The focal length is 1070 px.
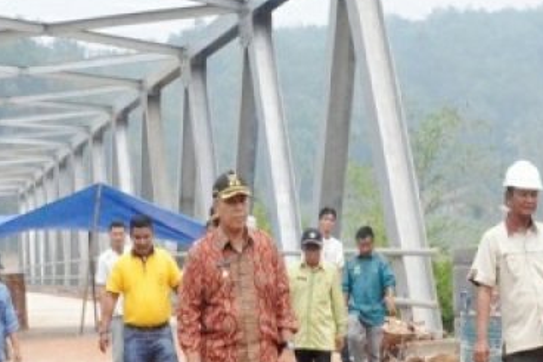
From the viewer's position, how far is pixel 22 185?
4793 centimetres

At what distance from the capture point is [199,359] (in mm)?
4458

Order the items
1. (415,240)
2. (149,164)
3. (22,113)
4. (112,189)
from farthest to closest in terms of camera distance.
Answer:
1. (22,113)
2. (149,164)
3. (112,189)
4. (415,240)

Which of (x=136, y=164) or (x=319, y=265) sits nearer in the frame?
(x=319, y=265)

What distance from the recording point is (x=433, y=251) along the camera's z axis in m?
10.8

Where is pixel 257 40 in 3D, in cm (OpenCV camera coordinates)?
(-21, -199, 1551)

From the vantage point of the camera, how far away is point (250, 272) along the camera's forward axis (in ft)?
14.9

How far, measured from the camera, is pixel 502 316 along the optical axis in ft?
16.9

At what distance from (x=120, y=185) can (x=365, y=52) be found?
48.4 ft

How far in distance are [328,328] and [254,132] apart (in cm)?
967

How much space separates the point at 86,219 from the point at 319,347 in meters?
9.83

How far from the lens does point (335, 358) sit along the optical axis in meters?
11.2

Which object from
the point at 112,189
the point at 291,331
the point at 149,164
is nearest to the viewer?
the point at 291,331

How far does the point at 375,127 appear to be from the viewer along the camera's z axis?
38.7ft

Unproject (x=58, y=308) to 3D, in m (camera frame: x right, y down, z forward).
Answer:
(-4.76, 2.83, 23.63)

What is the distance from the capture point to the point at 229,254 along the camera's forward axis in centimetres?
453

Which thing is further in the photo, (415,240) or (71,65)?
(71,65)

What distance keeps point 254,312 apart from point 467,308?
12.5 ft

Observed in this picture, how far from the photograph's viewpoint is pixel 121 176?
26167 millimetres

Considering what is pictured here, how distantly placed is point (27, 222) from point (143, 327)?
10118 millimetres

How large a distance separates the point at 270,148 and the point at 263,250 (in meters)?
10.1

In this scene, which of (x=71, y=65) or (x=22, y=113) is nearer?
(x=71, y=65)

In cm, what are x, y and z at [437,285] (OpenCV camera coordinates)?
(223, 142, 1463)
